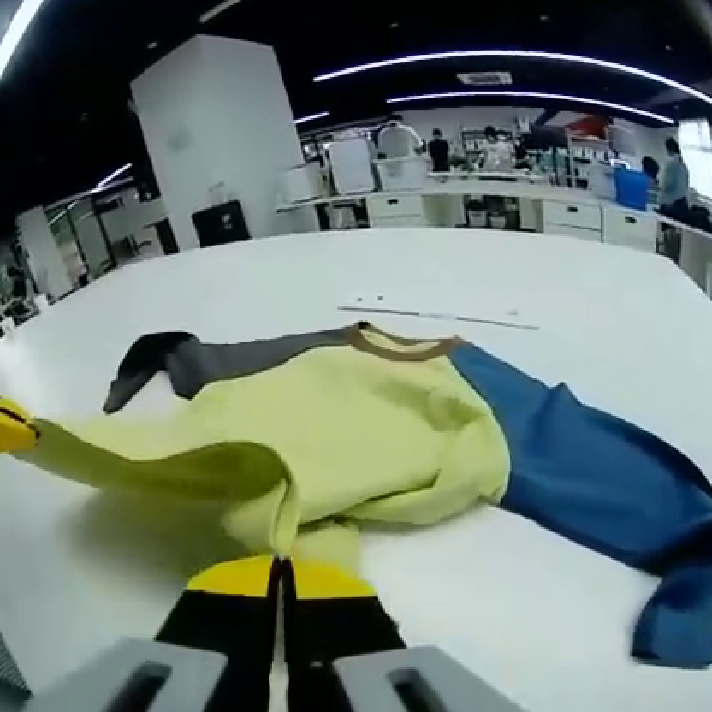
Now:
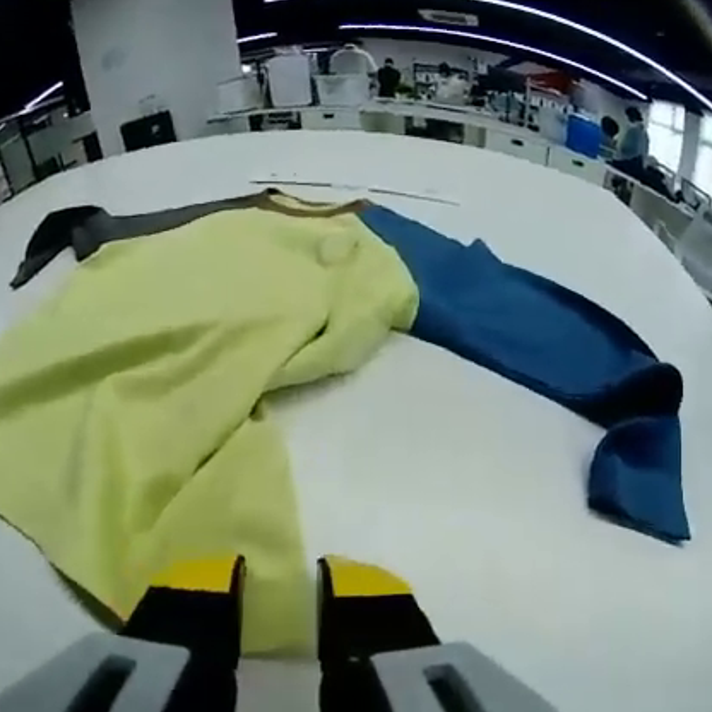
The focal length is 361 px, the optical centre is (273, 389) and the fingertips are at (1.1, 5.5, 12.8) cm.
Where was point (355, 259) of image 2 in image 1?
[448, 412]
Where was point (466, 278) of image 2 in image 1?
[552, 431]
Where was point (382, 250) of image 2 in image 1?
[474, 403]
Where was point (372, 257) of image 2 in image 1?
[464, 410]
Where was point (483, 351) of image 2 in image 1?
[565, 521]
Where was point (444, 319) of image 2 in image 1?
[532, 486]
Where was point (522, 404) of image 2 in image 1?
[591, 567]
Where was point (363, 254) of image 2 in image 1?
[456, 406]
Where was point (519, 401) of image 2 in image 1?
[589, 564]
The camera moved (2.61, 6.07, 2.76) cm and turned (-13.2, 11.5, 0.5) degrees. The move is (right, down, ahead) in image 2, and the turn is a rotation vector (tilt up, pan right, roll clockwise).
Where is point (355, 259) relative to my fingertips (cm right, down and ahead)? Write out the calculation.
Same point in image 1: (448, 412)
Lens distortion: too large to triangulate
Estimated depth ≈ 24.8 cm
Right of the camera ≈ 6.0 cm
Down from the camera ≈ -9.6 cm
Offset = (right, down, depth) - fingertips = (6.0, -9.6, 24.8) - (1.1, 5.5, 12.8) = (4.9, -15.1, 12.0) cm
Between the fingers? no
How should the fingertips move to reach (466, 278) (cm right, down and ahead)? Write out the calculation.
Same point in image 1: (552, 431)
Lens distortion: too large to triangulate
Estimated depth ≈ 23.6 cm
Right of the camera ≈ 14.6 cm
Down from the camera ≈ -8.5 cm
Offset = (right, down, depth) - fingertips = (14.6, -8.5, 23.6) - (1.1, 5.5, 12.8) = (13.5, -14.0, 10.8) cm
Between the fingers? no
